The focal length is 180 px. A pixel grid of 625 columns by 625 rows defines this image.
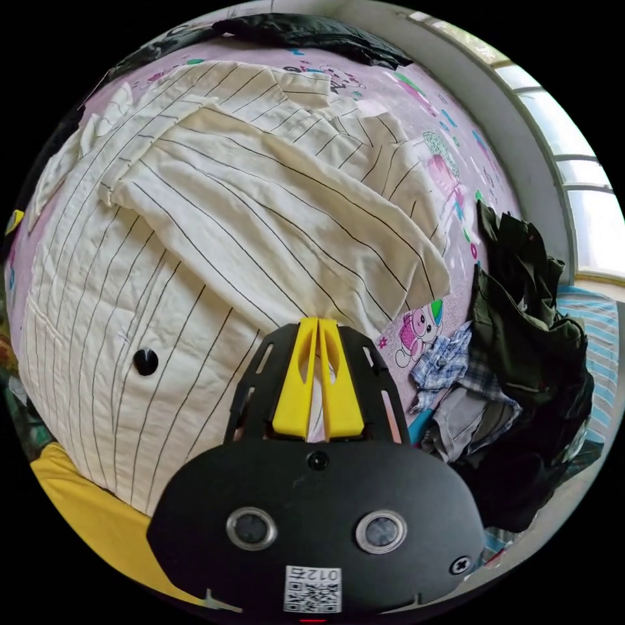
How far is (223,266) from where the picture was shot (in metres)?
0.13

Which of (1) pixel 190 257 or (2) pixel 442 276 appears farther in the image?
(2) pixel 442 276

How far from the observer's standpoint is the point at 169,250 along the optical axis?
0.11 metres

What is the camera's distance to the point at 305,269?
5.75 inches

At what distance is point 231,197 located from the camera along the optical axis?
122 millimetres

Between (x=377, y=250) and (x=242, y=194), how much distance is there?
0.12 meters

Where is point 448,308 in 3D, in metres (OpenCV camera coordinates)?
(0.227, -0.015, 0.255)

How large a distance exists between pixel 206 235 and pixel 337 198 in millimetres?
112

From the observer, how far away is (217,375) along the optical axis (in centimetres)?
14.4

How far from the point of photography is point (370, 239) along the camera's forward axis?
14.4 centimetres

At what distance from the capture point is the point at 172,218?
0.11m

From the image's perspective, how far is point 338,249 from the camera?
0.486 feet

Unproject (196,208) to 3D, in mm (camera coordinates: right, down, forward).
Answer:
(-94, -90, 116)

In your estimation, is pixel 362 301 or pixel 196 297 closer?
pixel 196 297

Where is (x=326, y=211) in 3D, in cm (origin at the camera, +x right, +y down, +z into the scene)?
(1.3, -9.2, 14.4)

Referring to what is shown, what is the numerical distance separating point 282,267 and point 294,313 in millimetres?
38

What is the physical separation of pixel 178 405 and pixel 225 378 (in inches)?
2.19

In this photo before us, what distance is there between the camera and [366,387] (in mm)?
72

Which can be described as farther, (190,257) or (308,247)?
(308,247)

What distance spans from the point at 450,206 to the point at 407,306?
0.26 metres

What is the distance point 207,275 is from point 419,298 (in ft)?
0.62
